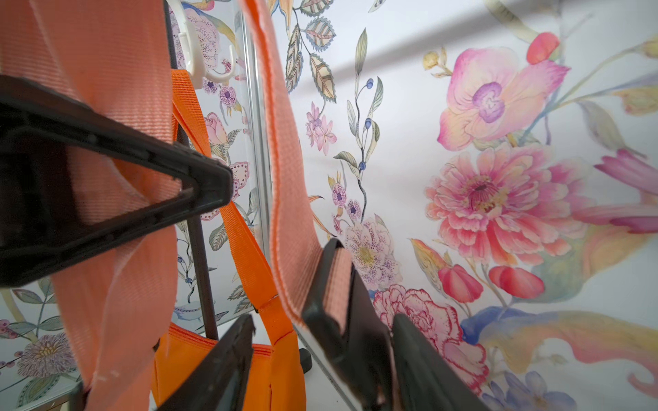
**Need depth of the point at (120, 115) from the camera.**
Depth: 9.2 cm.

**As seen in the photo, which lies farther from the camera: the point at (300, 52) or the point at (241, 256)?**
That's the point at (300, 52).

**The point at (120, 115) is how far from the point at (366, 23)?**
About 31.2 cm, straight-line.

**Taking depth into account, what's the distance between the point at (97, 178) and the point at (300, 52)?**
My estimate is 41.6 cm.

**Estimate how far the point at (241, 256) lies from the point at (424, 380) in the physical scene.**
Roughly 16.8 cm in a straight line.

